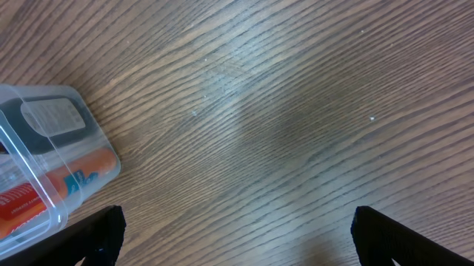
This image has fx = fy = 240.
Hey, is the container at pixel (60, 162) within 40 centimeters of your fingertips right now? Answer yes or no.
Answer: Yes.
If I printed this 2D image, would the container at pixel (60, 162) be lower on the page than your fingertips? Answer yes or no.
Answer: No.
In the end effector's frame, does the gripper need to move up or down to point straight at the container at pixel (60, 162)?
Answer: Down.
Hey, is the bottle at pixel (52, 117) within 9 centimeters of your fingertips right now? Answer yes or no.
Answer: No.
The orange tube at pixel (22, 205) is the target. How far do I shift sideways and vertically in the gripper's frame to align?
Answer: Left: 14.8 centimeters, down: 4.4 centimeters.
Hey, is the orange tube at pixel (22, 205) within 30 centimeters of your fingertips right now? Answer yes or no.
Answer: Yes.
